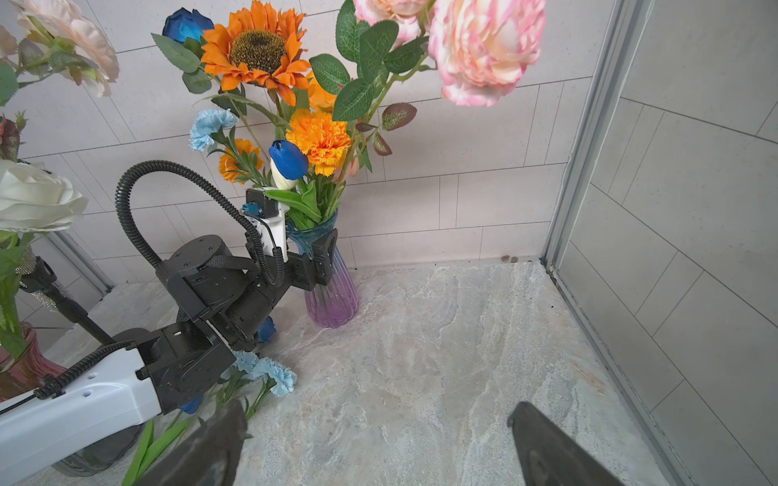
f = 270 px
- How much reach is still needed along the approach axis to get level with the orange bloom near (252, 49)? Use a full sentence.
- In the gripper's forward direction, the gap from the tips to the orange bloom near (252, 49) measures 24.6 cm.
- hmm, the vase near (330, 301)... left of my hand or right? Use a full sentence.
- The side of the gripper that the vase near (330, 301) is on is the left.
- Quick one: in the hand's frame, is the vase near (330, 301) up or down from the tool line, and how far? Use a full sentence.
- The up/down offset of the vase near (330, 301) from the tool axis, in the tool frame, is 20.9 cm down.
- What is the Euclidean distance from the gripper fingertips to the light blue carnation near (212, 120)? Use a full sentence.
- The gap from the gripper tips to the light blue carnation near (212, 120) is around 36.6 cm.
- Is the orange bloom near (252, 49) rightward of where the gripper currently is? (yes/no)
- No.
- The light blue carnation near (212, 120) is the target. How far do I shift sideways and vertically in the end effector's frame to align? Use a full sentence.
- The in-plane displacement from the gripper axis to the light blue carnation near (212, 120) amounts to 20.4 cm to the left and 7.5 cm up.
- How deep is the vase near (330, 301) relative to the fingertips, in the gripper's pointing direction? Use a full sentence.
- Ignoring sideways offset, the vase near (330, 301) is ahead of the fingertips along the gripper's pointing direction by 34.9 cm.
